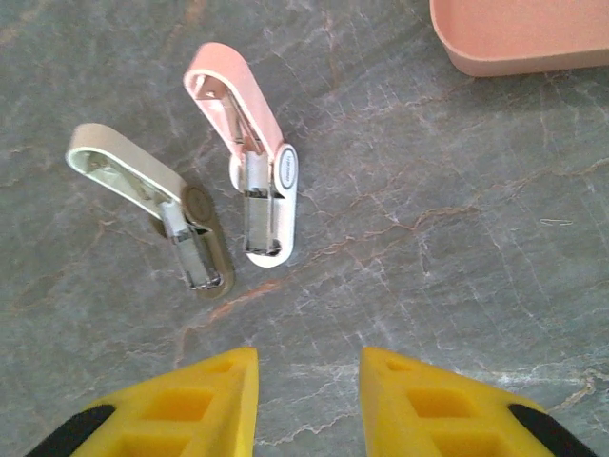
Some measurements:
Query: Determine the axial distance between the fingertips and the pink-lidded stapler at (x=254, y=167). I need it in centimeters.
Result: about 11.3 cm
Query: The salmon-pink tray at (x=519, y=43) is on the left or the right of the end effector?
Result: right
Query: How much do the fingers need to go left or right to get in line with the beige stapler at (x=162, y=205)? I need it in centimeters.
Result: left: 8.2 cm
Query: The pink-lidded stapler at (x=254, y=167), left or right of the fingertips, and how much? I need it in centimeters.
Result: left: 2.8 cm
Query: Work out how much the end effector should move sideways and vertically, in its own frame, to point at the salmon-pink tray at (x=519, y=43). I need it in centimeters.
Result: right: 9.1 cm and up: 7.4 cm
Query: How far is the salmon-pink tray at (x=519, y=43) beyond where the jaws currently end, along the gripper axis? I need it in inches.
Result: about 4.3 in
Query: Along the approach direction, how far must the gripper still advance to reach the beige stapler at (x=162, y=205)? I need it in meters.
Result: about 0.122 m
